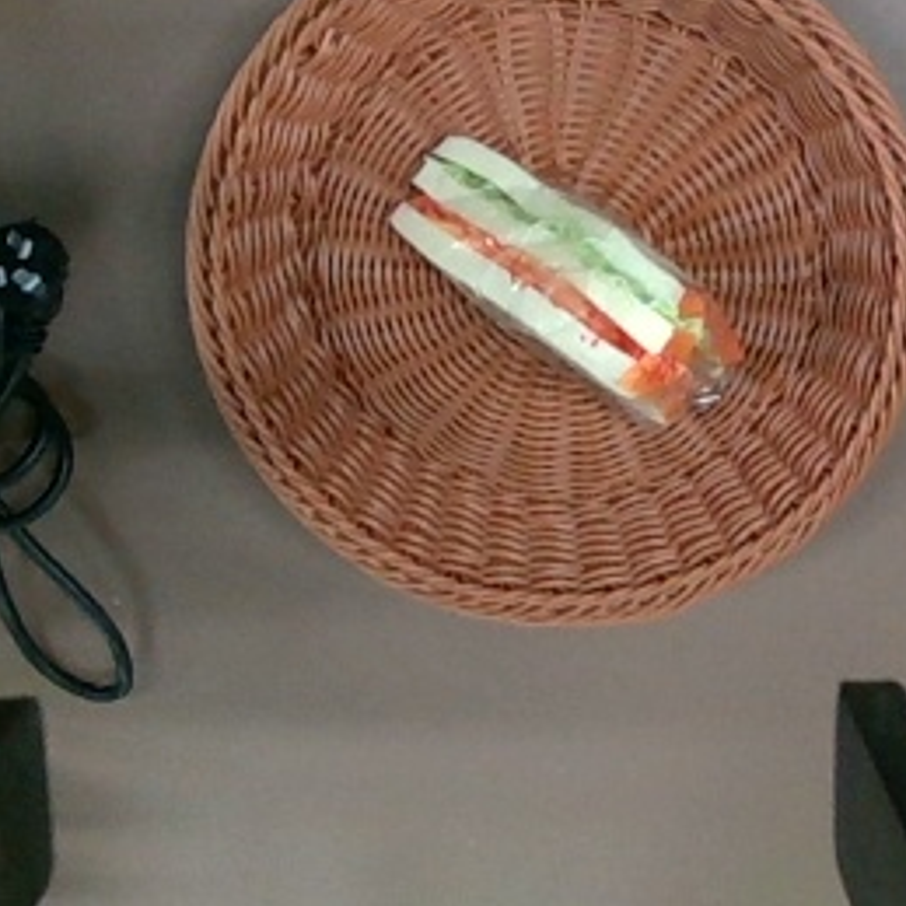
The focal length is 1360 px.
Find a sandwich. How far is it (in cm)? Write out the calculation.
Pixel: (564, 281)
Endpoints: (530, 334), (611, 223)
Size in the image = sqrt((611 - 530)^2 + (334 - 223)^2) = 137 px
True size ≈ 4.9 cm
Distance = focal length * true size / size in the image = 1360 * 4.9 / 137 = 48.6 cm
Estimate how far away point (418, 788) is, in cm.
65.0
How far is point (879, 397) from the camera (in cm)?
54.3
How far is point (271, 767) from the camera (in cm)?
65.0
